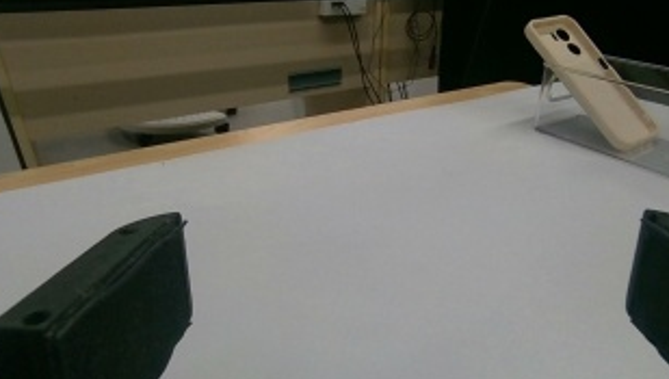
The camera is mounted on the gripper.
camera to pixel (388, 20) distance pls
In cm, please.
171

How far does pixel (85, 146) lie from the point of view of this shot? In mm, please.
1678

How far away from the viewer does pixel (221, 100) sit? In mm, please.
1547

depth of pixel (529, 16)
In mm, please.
1406

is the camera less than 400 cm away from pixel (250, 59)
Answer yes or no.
yes

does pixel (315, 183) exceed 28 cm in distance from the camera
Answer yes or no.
yes

